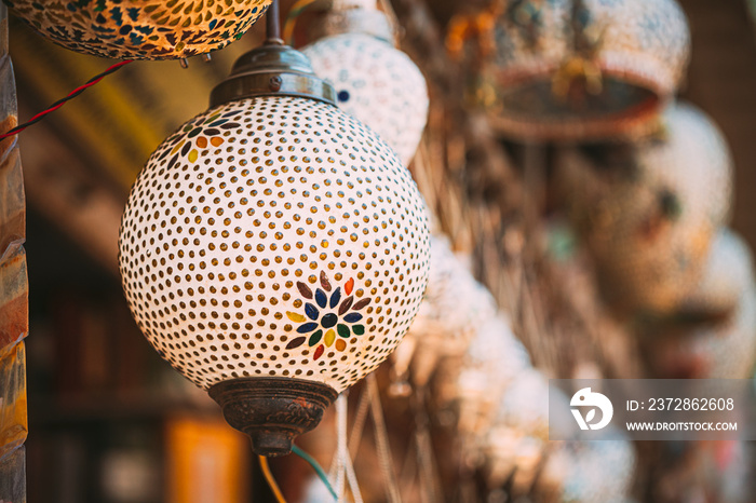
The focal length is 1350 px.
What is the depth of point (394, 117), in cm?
137.3
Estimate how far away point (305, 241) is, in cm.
101.8
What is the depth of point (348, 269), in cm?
103.2
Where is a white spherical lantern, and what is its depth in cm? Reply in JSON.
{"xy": [275, 248], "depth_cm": 101.3}
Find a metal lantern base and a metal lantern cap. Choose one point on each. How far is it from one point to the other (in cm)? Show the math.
Metal lantern base: at (272, 409), depth: about 105.8 cm
Metal lantern cap: at (272, 77), depth: about 112.5 cm
Difference across the image: about 26.9 cm
Depth difference = 112.5 - 105.8 = 6.7 cm
Straight-line distance = sqrt(difference across the image^2 + depth difference^2) = sqrt(26.9^2 + 6.7^2) = 27.7 cm
